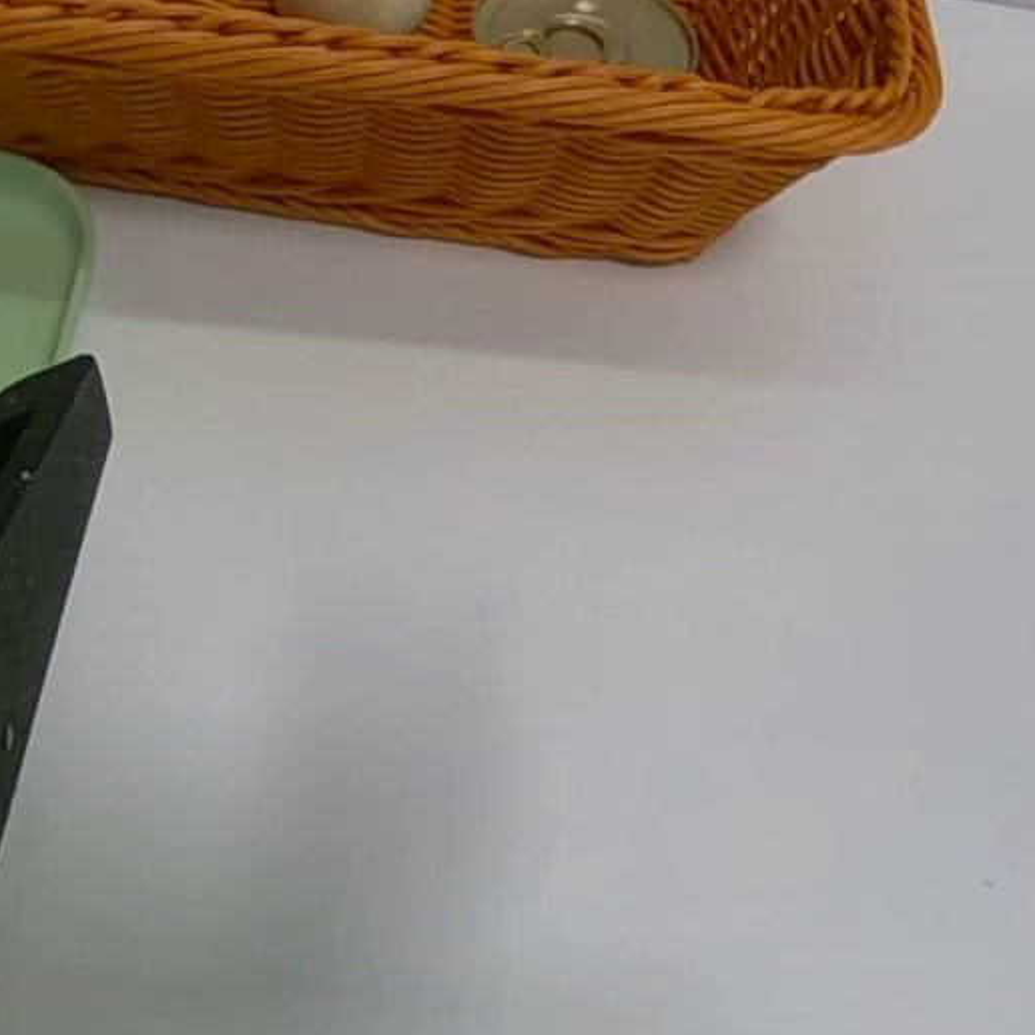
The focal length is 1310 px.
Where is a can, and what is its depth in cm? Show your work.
Position in the image: (568, 11)
Edges: (477, 0), (689, 24)
Size in the image = √((689 − 477)² + (24 − 0)²) = 213 px
Physical size ≈ 6.4 cm
Depth = focal length × physical size ÷ size in the image = 1310 × 6.4 ÷ 213 = 39.4 cm
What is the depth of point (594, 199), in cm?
36.1
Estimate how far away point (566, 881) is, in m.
0.283
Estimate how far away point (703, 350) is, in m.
0.386
